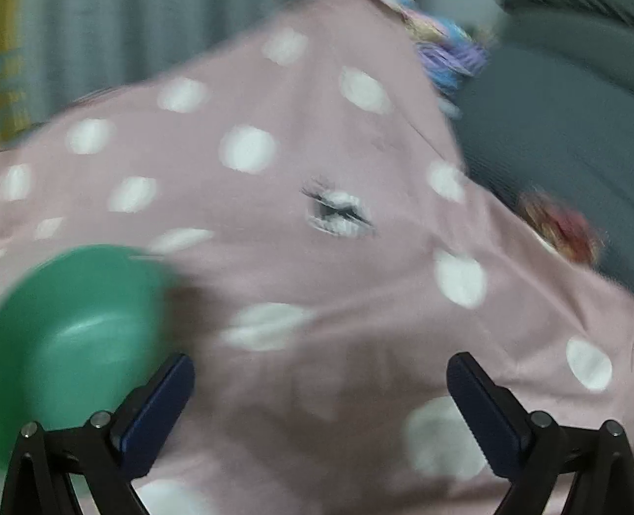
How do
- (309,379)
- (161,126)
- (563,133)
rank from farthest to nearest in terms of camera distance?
(161,126)
(563,133)
(309,379)

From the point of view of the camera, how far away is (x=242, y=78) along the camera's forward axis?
1.351ft

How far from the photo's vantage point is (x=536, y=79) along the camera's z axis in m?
0.351

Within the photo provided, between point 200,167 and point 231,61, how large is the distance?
199 mm

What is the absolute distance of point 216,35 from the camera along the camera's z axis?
0.701 metres

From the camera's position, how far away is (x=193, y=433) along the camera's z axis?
164 millimetres

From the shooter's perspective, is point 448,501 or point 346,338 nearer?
point 448,501

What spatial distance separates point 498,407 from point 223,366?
0.186 m

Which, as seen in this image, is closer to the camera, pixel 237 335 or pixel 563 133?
pixel 237 335

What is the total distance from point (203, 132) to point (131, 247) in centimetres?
21.0

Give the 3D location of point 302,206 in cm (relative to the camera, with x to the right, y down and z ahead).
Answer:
(-1.9, -6.5, 38.0)

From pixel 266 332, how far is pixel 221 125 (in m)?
0.337

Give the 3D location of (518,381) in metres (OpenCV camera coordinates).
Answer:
(0.174, 0.105, 0.201)

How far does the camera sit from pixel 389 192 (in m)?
0.368

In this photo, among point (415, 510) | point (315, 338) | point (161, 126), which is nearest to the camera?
point (415, 510)

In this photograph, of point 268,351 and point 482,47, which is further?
point 482,47

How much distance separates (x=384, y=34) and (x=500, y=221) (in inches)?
12.52

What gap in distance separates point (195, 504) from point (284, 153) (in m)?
0.403

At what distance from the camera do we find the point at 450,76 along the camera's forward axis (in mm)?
431

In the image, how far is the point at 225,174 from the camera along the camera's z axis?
41.1 centimetres

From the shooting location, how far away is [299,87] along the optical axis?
15.14 inches

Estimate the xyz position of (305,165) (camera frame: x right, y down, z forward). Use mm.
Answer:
(-16, -124, 394)

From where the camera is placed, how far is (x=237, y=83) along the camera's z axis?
41.3 centimetres
